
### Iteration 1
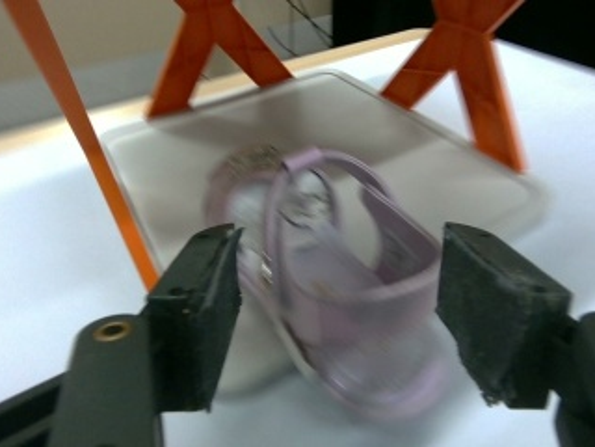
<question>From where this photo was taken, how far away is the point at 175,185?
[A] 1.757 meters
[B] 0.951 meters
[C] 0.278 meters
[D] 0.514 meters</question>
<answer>C</answer>
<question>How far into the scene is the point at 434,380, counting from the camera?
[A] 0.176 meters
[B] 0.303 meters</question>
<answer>A</answer>
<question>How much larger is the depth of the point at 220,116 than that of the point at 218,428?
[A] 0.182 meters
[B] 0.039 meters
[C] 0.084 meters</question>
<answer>A</answer>

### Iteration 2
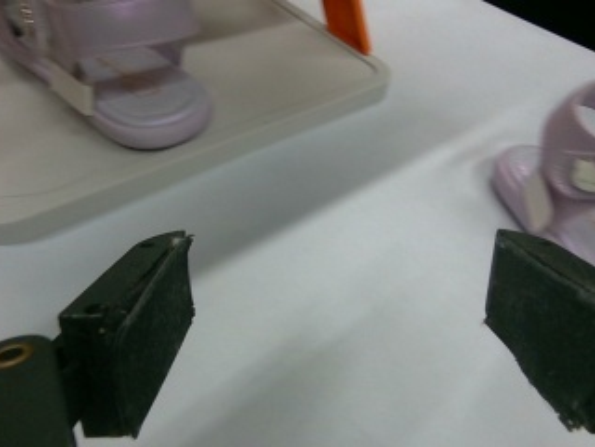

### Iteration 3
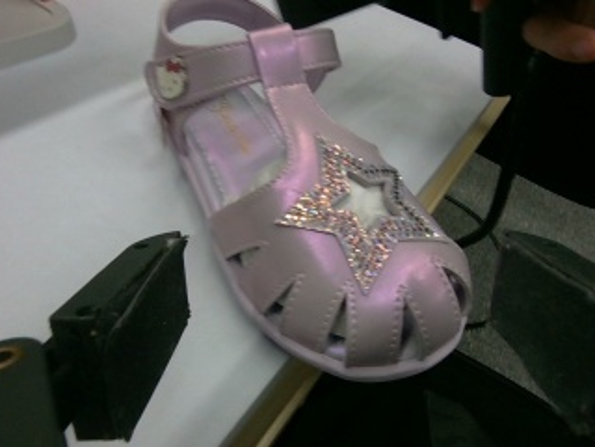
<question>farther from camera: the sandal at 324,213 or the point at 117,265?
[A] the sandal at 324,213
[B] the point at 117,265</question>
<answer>A</answer>
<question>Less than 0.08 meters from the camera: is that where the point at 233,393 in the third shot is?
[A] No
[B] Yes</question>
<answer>A</answer>
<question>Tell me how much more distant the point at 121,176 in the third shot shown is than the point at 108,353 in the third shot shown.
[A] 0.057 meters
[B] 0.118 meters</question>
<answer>B</answer>
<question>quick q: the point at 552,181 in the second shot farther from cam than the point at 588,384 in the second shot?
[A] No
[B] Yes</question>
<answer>B</answer>
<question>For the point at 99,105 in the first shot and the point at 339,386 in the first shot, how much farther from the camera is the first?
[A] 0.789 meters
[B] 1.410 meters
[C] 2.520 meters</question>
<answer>B</answer>
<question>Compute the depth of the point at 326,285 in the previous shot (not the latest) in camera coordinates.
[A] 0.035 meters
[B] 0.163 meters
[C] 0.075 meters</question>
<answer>B</answer>
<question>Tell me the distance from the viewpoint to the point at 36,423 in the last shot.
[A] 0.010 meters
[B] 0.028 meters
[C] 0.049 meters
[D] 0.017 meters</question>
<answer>C</answer>
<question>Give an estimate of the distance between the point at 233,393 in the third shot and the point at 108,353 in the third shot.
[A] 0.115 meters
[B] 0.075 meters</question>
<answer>B</answer>
